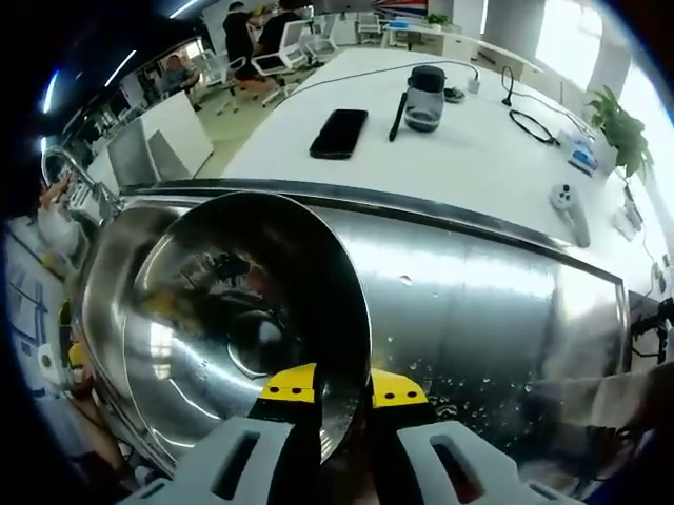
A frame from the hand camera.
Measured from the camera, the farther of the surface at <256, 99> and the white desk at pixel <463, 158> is the surface at <256, 99>.
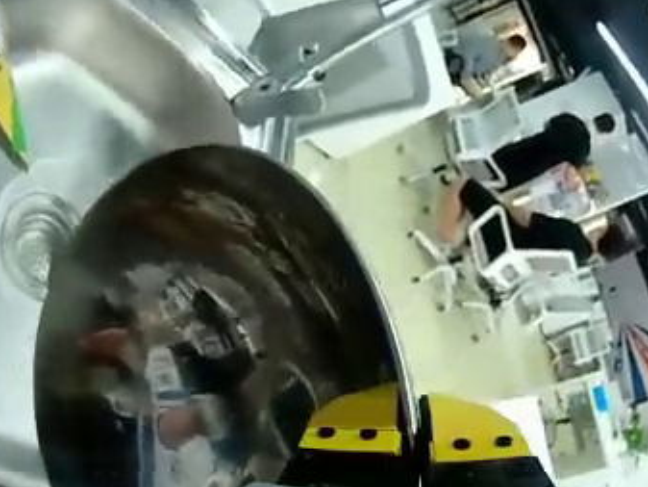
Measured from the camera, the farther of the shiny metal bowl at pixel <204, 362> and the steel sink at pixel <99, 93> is the steel sink.
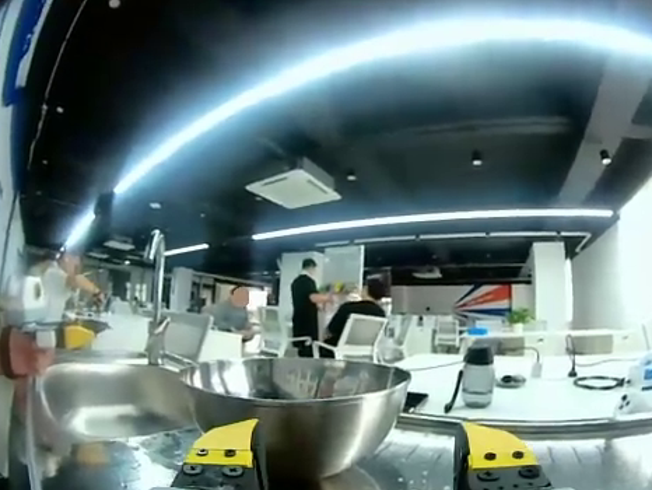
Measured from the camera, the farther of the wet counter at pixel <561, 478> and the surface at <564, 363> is the surface at <564, 363>.
